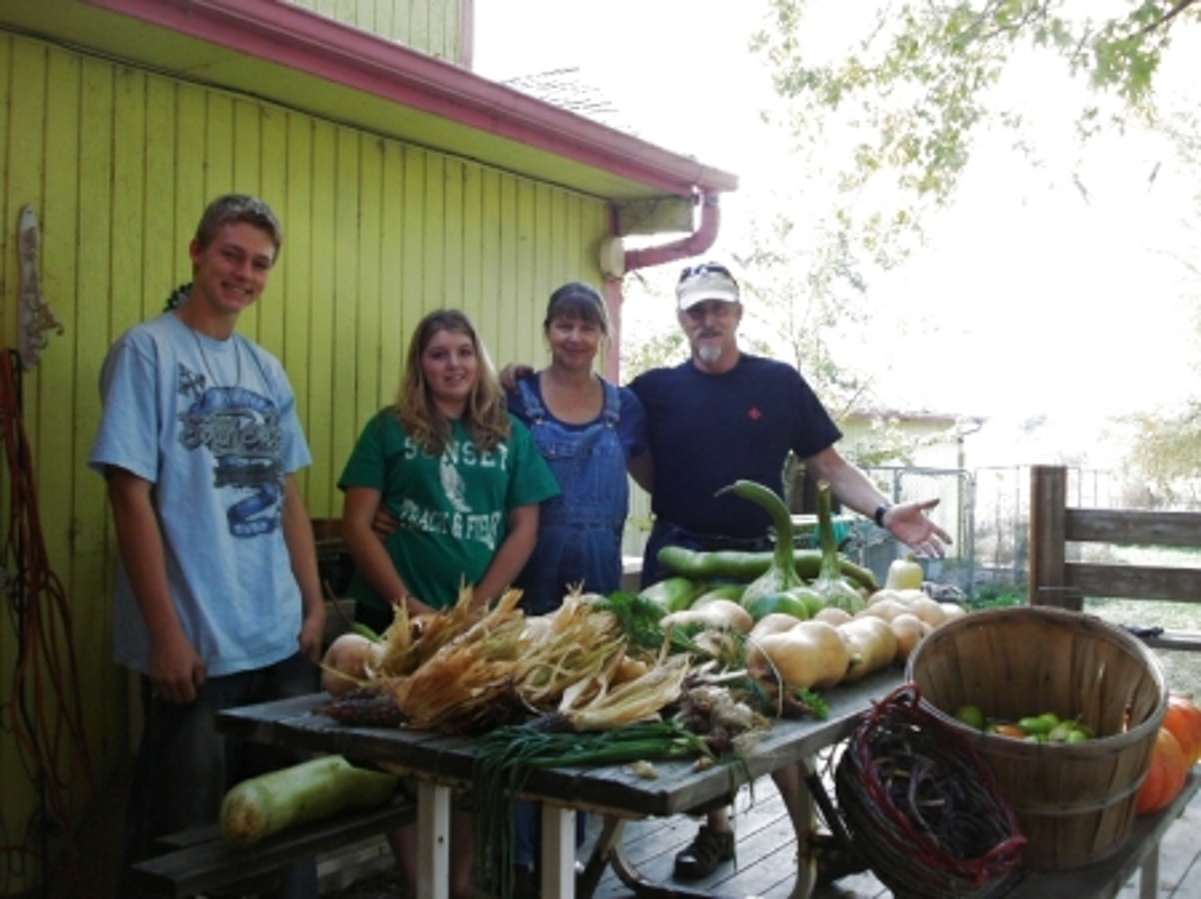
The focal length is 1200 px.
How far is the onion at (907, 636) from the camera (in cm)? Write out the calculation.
Endpoints: (925, 623), (896, 657)
Physical size ≈ 12.6 cm
Apparent size = √((925 - 896)² + (657 - 623)²) = 45 px
Depth = focal length × physical size / apparent size = 1200 × 12.6 / 45 = 336.0 cm
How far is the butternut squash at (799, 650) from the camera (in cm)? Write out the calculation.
Endpoints: (749, 658), (849, 658)
Physical size ≈ 23.9 cm
Apparent size = 849 - 749 = 100 px
Depth = focal length × physical size / apparent size = 1200 × 23.9 / 100 = 286.8 cm
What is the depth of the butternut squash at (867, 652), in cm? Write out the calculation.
Endpoints: (859, 617), (859, 678)
Physical size ≈ 16.6 cm
Apparent size = 678 - 617 = 61 px
Depth = focal length × physical size / apparent size = 1200 × 16.6 / 61 = 326.6 cm
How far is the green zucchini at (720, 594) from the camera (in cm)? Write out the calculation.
Endpoints: (688, 609), (745, 586)
Physical size ≈ 19.4 cm
Apparent size = √((745 - 688)² + (609 - 586)²) = 61 px
Depth = focal length × physical size / apparent size = 1200 × 19.4 / 61 = 381.6 cm
